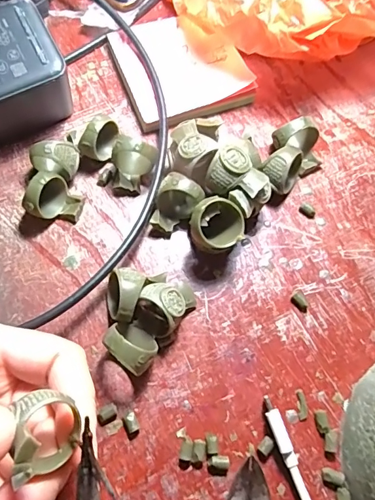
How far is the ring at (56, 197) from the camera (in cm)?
24.0
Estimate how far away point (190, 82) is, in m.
0.278
